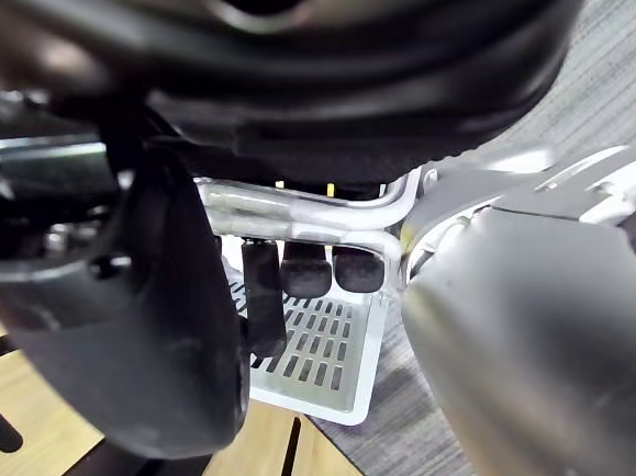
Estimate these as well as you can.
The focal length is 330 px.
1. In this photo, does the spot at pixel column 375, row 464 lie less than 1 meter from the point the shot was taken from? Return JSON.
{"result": true}
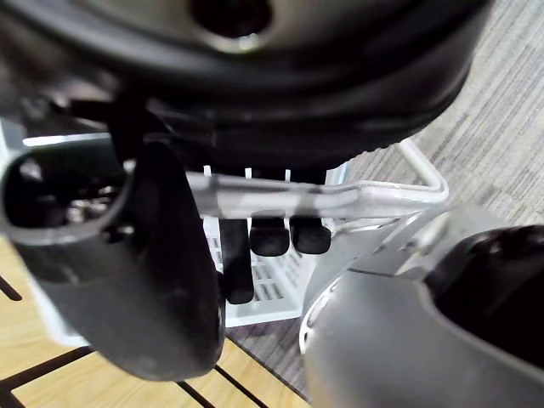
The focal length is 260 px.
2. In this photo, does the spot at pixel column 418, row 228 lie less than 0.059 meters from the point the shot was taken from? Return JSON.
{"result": false}
